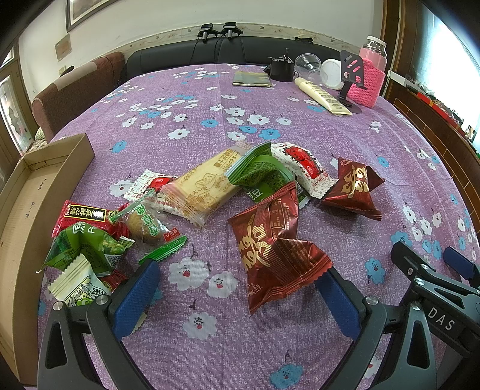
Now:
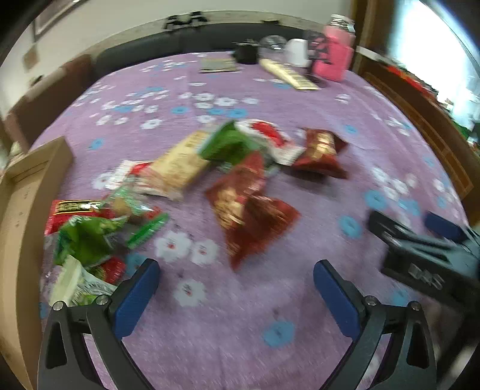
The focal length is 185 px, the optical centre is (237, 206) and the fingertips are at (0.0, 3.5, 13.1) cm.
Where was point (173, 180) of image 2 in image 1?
[196, 203]
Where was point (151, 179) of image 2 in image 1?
[173, 198]
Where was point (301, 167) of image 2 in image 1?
[334, 204]
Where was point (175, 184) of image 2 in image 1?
[197, 207]
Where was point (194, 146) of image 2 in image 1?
[222, 166]
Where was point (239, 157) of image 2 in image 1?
[270, 185]
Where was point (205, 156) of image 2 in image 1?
[234, 180]
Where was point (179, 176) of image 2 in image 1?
[203, 199]
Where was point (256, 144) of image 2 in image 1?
[289, 173]
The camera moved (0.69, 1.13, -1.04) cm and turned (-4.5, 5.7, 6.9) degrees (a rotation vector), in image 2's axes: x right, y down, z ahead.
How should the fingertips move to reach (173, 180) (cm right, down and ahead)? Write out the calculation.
Same point in image 1: (196, 203)
Lens distortion: too large to triangulate
Estimated depth ≈ 13.0 cm
Right of the camera ≈ -4.7 cm
Down from the camera ≈ -1.9 cm
From the fingertips = (right, down, depth) - fingertips = (-4.7, -1.9, 13.0) - (0.0, 3.5, 13.1) = (-4.7, -5.4, -0.1) cm
Between the fingers? no
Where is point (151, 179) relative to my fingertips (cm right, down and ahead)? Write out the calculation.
Same point in image 1: (173, 198)
Lens distortion: too large to triangulate
Estimated depth ≈ 13.2 cm
Right of the camera ≈ -6.7 cm
Down from the camera ≈ -2.1 cm
From the fingertips = (right, down, depth) - fingertips = (-6.7, -2.1, 13.2) - (0.0, 3.5, 13.1) = (-6.7, -5.6, 0.1) cm
Between the fingers? no
